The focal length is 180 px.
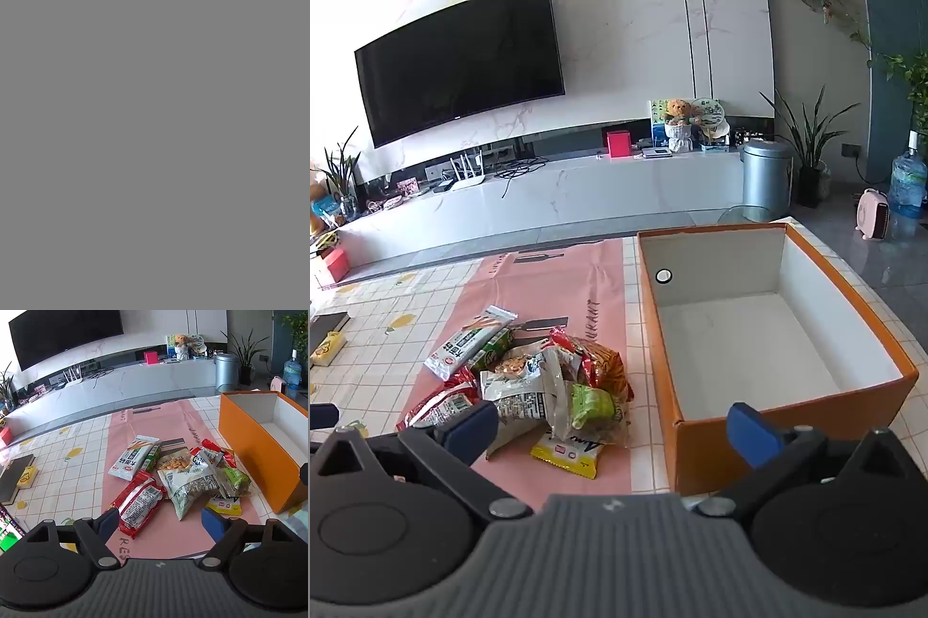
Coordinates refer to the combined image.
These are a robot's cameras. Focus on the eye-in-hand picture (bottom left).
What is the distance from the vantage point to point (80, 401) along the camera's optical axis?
1.647 m

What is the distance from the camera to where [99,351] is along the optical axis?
153.7cm

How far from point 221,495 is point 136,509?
0.154 meters

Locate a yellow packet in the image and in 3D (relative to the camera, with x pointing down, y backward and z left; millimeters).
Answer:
[224, 505], at (75, -291, -127)

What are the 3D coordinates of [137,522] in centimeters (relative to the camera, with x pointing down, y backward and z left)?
(9.9, -28.8, 2.9)

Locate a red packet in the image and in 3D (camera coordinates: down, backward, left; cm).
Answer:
[138,502], at (6.6, -29.9, 2.7)

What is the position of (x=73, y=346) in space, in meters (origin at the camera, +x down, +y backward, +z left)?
(-1.187, -1.355, 0.826)

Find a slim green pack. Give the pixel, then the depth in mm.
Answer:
(152, 458), 386 mm

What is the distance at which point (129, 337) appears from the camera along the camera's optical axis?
1.478 m

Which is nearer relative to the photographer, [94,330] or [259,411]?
[259,411]

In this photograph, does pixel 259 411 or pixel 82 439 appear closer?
pixel 259 411

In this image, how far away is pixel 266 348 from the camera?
1.615 metres

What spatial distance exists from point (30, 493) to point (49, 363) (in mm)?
1821

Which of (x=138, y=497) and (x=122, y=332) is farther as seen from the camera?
(x=122, y=332)

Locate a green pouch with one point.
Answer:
(236,477)

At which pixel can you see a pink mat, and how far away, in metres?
(159, 421), 0.534 metres

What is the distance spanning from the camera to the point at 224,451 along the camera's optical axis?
30.8cm

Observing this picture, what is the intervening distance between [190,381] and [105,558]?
75.23 inches

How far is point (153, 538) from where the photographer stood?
0.907 ft

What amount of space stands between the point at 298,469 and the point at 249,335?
225.4 centimetres

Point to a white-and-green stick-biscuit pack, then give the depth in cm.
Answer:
[133,458], 38.9 cm

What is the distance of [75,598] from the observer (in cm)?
3.8

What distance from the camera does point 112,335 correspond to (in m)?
1.365
